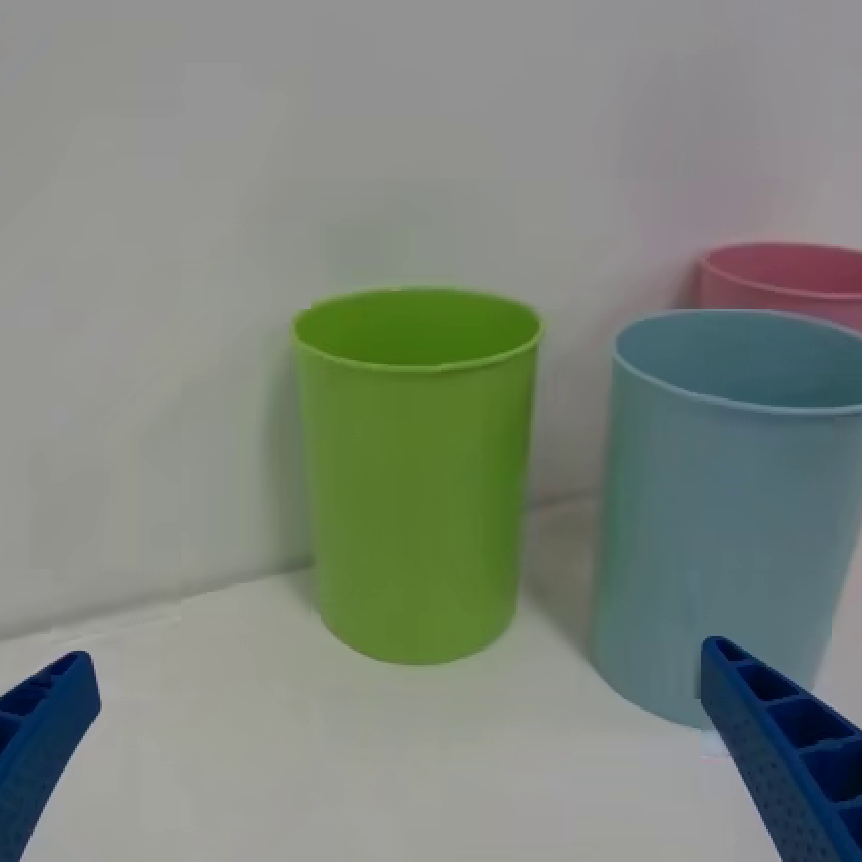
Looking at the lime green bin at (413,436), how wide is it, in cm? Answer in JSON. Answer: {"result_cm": 14}
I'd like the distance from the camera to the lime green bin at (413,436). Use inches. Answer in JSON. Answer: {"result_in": 19}
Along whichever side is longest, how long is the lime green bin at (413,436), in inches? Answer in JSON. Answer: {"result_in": 10}
